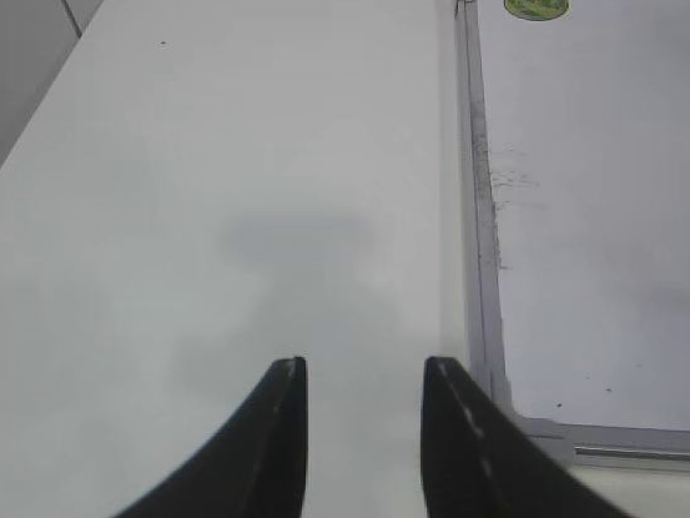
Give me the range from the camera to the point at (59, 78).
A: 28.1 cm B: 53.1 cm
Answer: B
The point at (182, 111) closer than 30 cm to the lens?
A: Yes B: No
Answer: B
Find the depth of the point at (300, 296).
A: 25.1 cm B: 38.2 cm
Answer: B
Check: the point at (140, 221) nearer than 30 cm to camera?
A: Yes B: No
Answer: B
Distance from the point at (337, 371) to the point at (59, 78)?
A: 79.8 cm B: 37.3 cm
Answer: B
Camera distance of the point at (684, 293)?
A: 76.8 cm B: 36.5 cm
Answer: B
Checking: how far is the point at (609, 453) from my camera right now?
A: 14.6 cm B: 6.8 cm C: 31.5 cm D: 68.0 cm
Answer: C
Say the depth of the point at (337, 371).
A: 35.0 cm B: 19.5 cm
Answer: A
